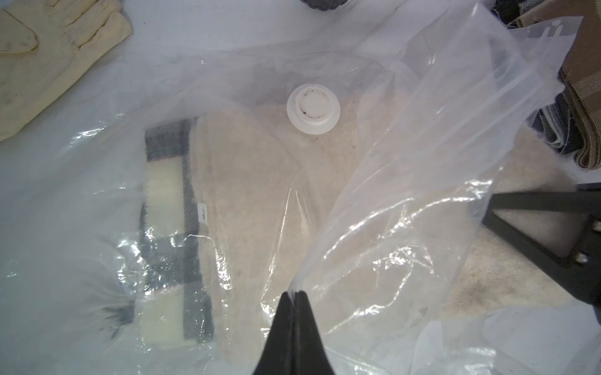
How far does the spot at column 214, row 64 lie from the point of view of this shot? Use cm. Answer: It's roughly 29.8 centimetres from the lens.
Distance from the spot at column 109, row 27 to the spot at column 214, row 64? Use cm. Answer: It's about 14.1 centimetres.
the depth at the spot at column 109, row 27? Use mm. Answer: Roughly 281 millimetres.
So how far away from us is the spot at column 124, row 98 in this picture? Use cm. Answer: I'd estimate 28.1 centimetres.
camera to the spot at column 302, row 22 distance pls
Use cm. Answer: Somewhere near 31.9 centimetres.
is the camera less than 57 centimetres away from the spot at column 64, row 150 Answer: yes
